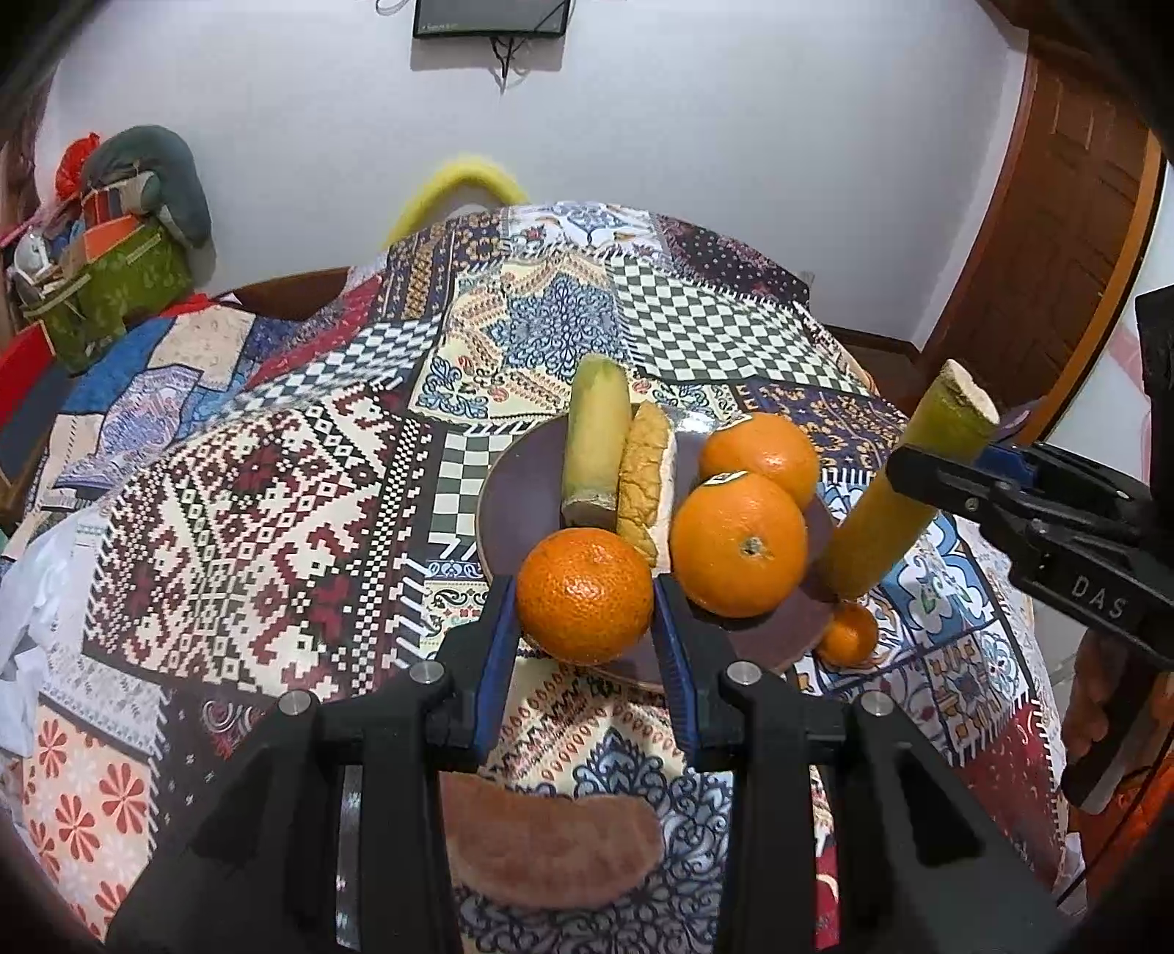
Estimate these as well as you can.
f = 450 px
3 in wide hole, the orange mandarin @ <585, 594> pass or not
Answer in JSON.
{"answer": true}
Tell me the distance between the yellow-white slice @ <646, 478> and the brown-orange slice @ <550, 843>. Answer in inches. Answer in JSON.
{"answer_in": 5.9}
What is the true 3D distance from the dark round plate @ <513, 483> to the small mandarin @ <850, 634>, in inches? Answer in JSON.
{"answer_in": 7.3}
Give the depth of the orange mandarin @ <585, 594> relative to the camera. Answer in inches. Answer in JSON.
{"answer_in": 4.0}
